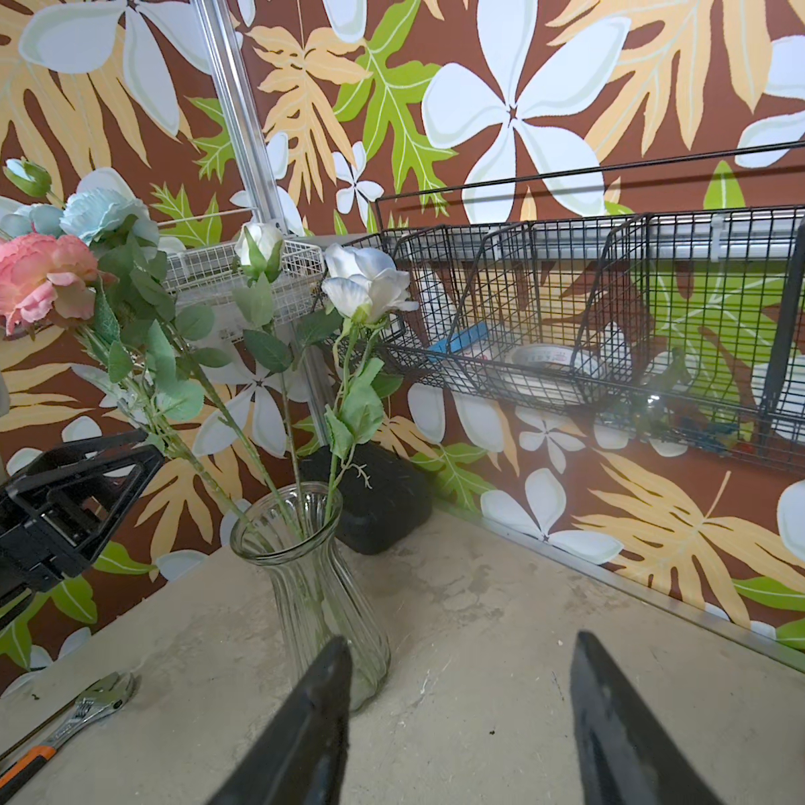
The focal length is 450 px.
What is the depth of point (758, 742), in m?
0.39
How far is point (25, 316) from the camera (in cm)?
31.4
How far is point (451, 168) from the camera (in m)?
0.50
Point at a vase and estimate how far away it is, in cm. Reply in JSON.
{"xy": [323, 608], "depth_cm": 41.9}
